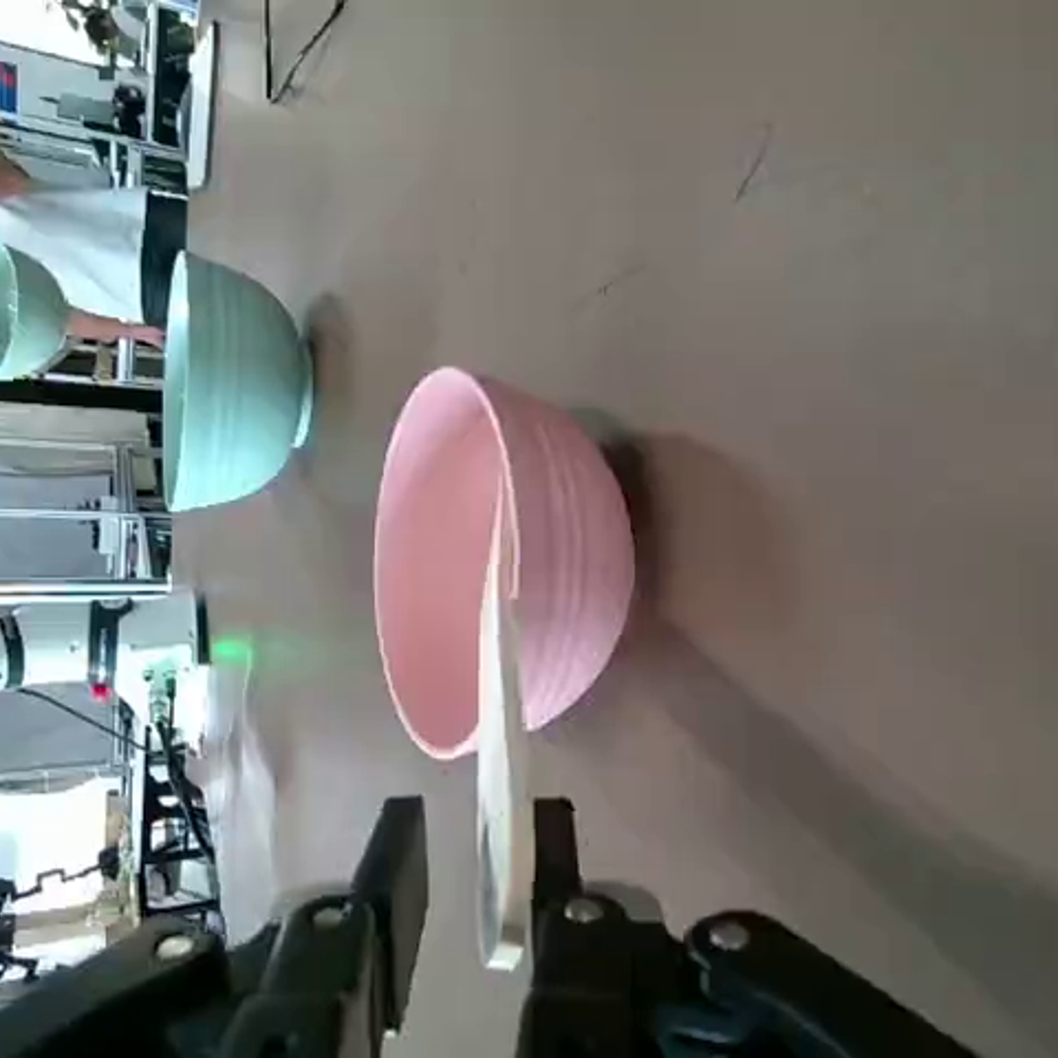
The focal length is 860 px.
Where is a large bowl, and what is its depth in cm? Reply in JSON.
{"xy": [239, 386], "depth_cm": 59.3}
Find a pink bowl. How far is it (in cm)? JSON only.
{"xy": [468, 430], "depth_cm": 29.5}
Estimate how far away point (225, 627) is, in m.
1.069
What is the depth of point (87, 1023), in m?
0.088
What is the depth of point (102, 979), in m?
0.095
